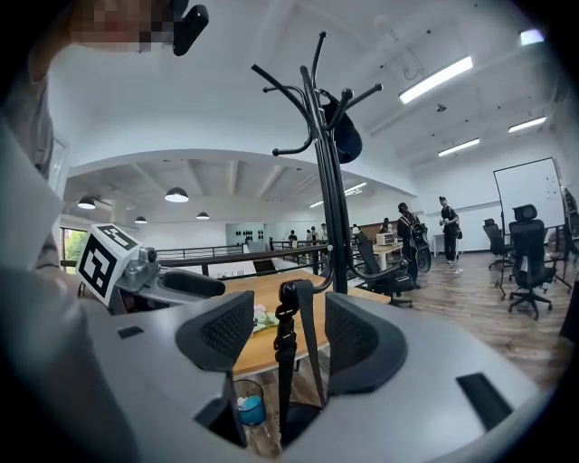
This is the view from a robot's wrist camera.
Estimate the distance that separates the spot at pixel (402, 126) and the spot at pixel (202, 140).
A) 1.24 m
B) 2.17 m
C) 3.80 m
C
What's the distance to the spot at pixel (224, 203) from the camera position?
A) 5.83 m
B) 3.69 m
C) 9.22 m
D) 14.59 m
A
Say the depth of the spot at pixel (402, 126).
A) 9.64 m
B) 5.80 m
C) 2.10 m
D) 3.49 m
C
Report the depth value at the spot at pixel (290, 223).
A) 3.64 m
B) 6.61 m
B
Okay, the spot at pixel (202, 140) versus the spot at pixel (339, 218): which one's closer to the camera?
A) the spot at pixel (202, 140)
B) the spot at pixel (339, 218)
B
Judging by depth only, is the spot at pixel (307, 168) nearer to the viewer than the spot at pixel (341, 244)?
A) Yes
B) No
B
